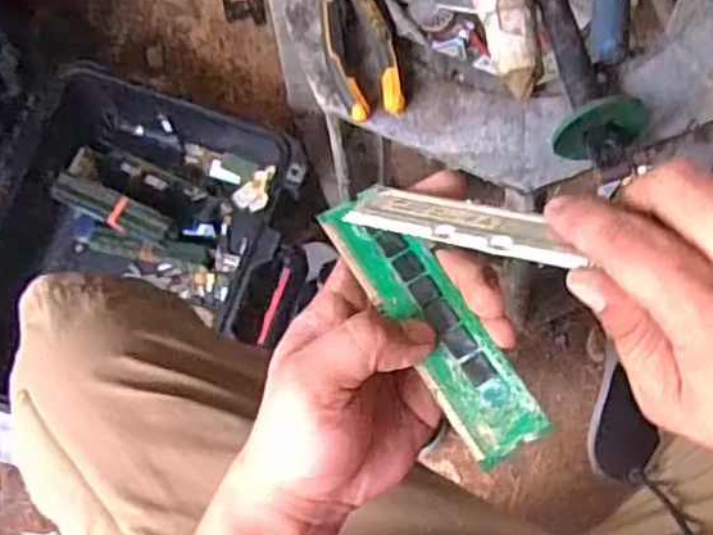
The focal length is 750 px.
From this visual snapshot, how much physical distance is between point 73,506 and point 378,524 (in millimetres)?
164

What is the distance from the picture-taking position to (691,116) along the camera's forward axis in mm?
519

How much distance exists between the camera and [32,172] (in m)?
0.900

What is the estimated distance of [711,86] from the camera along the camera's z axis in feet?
1.713

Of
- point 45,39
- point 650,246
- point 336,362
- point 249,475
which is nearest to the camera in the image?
point 650,246

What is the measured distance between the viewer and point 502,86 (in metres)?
0.551

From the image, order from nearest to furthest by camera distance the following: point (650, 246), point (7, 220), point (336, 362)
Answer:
point (650, 246), point (336, 362), point (7, 220)

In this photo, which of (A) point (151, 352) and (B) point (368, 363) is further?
(A) point (151, 352)

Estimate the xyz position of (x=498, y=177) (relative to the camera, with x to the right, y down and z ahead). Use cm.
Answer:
(10.3, -6.3, 54.1)

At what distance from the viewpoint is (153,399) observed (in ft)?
1.406

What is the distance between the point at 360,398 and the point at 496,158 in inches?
11.68

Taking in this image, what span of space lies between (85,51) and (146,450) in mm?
701

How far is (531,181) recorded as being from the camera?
533 mm

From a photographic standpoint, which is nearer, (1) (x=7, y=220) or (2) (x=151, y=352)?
(2) (x=151, y=352)

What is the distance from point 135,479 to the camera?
0.415 m

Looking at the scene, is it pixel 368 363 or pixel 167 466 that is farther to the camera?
pixel 167 466

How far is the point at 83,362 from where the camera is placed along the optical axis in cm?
43.0

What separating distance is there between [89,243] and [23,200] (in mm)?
76

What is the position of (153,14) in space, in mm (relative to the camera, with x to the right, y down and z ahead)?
(-239, -304, 1027)

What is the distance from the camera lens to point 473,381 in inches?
11.28

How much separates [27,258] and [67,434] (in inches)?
21.04

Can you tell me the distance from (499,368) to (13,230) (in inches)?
29.16

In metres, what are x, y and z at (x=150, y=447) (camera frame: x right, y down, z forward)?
(-0.107, 0.097, 0.420)
